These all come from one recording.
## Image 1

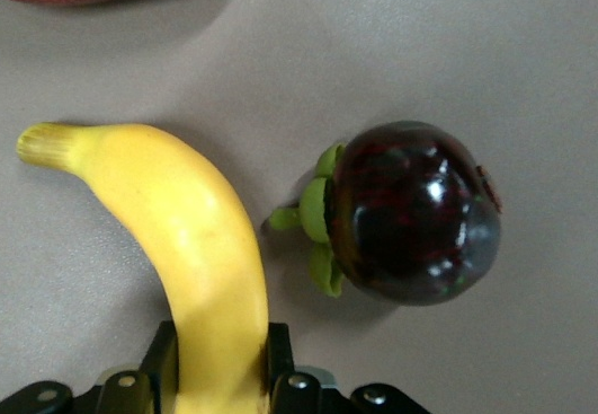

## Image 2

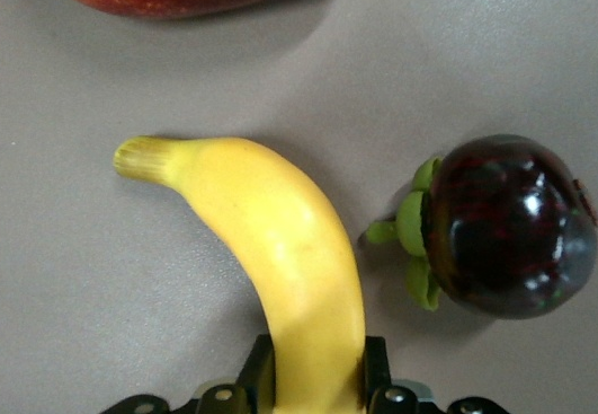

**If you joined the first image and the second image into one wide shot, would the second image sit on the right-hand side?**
No

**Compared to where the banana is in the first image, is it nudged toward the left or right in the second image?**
Right

